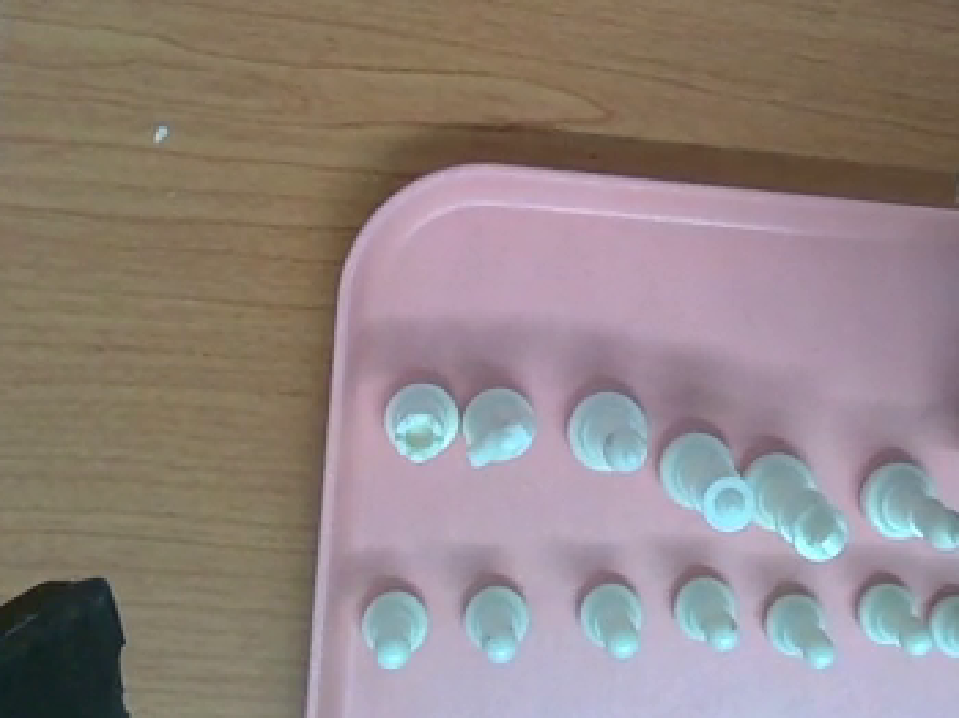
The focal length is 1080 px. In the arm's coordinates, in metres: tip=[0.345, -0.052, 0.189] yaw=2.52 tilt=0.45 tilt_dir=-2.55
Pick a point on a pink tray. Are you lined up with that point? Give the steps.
Pink tray: pixel (848, 332)
Going straight down, the gripper lands at: (502, 398)
Error right in the picture ≈ 0.091 m
Error up in the picture ≈ 0.014 m
Picture right, in the arm's axes = (cos(yaw), sin(yaw)) = (cos(2.52), sin(2.52)) = (-0.813, 0.582)
Picture up, in the arm's axes = (-sin(yaw), cos(yaw)) = (-0.582, -0.813)
Move = error right × picture right + error up × picture up = 0.091 × (-0.813, 0.582) + 0.014 × (-0.582, -0.813) = (-0.082, 0.042) m
New position = tip + move = (0.345, -0.052) + (-0.082, 0.042) = (0.263, -0.010) m
Length of the move = √((-0.082)² + 0.042²) = 0.092 m
Lined up (within 0.02 m)? 0.092 ≥ 0.02, so no
